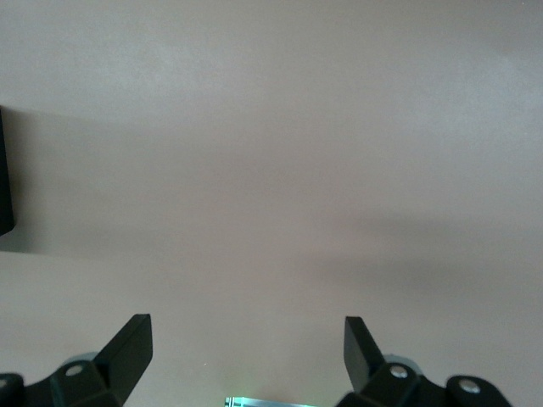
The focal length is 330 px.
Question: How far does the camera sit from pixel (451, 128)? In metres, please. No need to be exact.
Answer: 0.53 metres

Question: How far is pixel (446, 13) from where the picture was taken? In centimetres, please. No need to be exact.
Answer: 49 centimetres

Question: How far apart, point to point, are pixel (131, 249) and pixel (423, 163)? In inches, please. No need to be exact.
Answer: 21 inches

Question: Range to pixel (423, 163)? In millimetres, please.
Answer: 545 millimetres

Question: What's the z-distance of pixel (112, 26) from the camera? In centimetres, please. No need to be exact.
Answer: 51 centimetres

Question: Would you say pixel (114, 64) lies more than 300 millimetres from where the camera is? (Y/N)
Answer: Y

